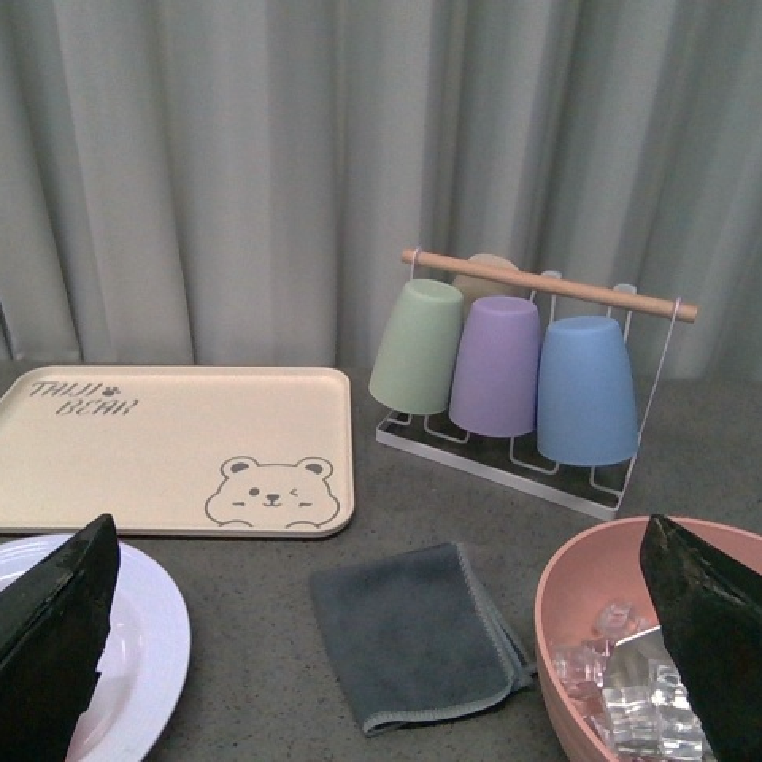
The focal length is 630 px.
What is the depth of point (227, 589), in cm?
47.8
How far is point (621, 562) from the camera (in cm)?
40.1
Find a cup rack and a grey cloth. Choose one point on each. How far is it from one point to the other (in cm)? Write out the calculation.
Cup rack: pixel (510, 461), depth ≈ 59.5 cm
Grey cloth: pixel (421, 646), depth ≈ 41.9 cm
Offset in the image plane ≈ 15.3 cm
Depth offset = 59.5 - 41.9 = 17.6 cm
Total distance = √(offset in the image plane² + depth offset²) = √(15.3² + 17.6²) = 23.3 cm
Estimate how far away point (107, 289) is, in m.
0.73
